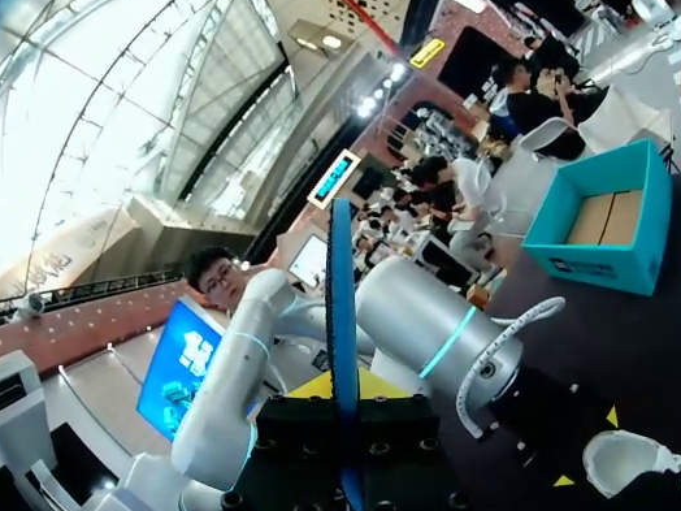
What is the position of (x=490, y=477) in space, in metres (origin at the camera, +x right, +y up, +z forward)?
(0.303, -0.448, 0.353)

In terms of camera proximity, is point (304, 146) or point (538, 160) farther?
point (304, 146)

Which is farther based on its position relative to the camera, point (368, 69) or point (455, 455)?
point (368, 69)

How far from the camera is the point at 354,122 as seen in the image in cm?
656.6

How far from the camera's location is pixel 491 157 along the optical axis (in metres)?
3.950

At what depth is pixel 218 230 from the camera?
6120 mm

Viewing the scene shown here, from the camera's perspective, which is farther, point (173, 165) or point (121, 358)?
point (173, 165)

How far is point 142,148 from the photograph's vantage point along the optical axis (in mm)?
3618

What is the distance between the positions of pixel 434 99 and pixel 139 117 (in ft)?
19.650

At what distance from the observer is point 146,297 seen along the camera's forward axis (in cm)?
330.1

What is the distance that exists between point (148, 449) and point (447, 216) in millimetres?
3626

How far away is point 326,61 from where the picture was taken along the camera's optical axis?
5385 mm

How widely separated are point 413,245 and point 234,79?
5008 mm

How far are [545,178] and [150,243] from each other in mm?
6173

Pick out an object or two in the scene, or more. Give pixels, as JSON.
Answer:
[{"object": "shoebox", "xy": [643, 254]}, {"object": "insole", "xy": [342, 301]}]

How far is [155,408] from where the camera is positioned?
49.54 inches

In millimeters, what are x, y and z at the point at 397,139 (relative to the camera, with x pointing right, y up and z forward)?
(1382, 2894, 6298)

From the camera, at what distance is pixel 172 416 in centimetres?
126.2
